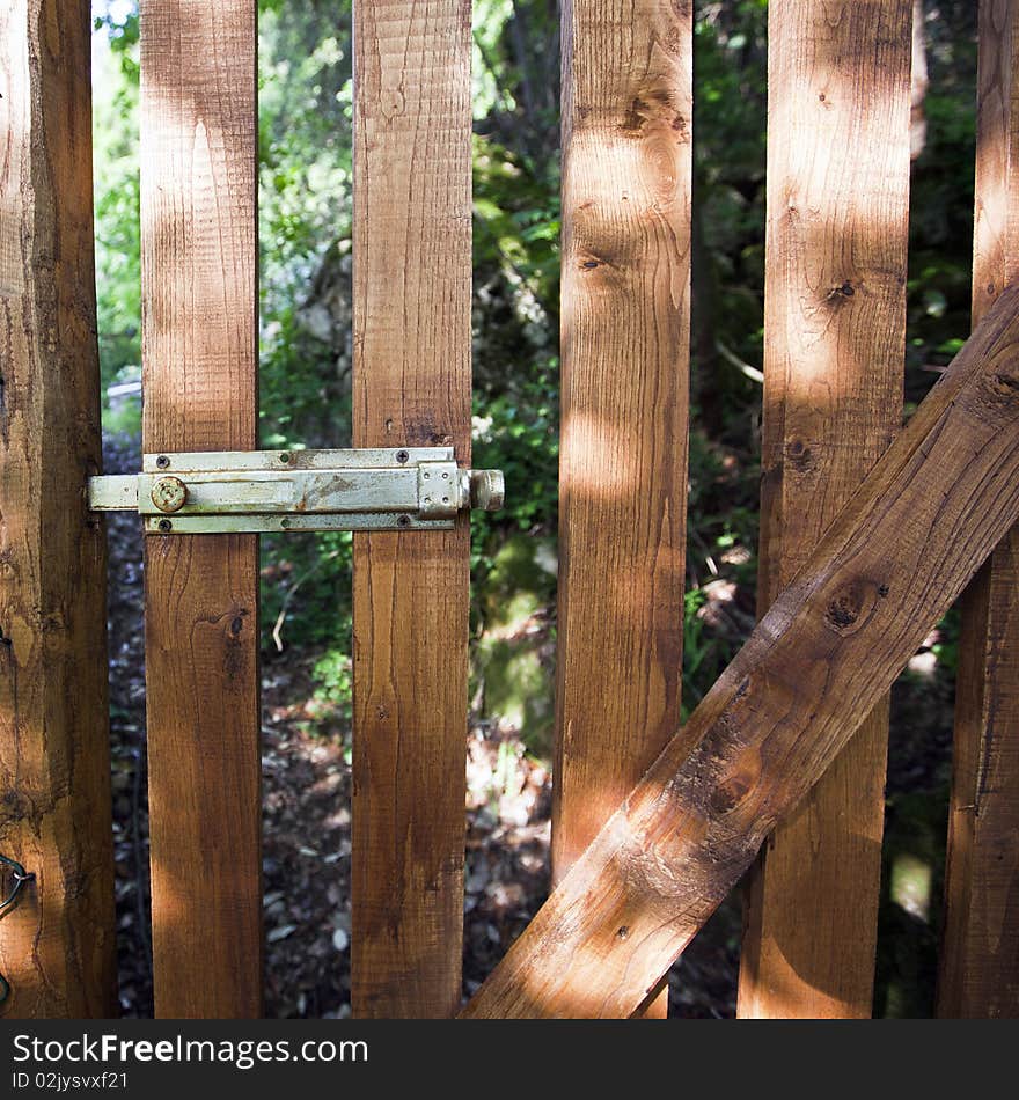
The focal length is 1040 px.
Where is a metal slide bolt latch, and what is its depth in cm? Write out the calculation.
Location: (300, 489)
Endpoints: (88, 492), (501, 485)
Size in pixels = √((501 - 88)² + (492 - 485)²) = 413 px
Real size ≈ 25.0 cm
Distance = focal length · real size / size in pixels = 1040 · 25.0 / 413 = 63.0 cm
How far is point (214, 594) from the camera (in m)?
0.637
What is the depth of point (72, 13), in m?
0.627
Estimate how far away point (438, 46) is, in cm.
61.7
